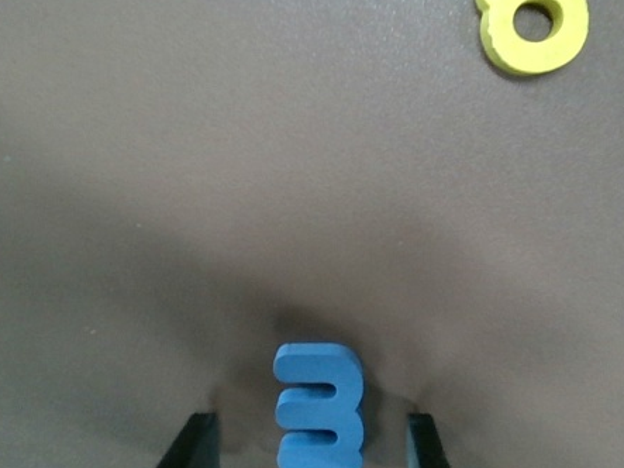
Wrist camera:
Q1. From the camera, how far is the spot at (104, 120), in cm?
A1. 14.5

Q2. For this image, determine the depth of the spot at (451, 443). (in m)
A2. 0.153

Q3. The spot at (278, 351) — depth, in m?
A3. 0.150

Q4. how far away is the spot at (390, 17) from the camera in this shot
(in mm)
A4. 135

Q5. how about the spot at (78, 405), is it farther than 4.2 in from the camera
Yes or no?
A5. yes

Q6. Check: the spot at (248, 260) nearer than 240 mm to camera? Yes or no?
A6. yes

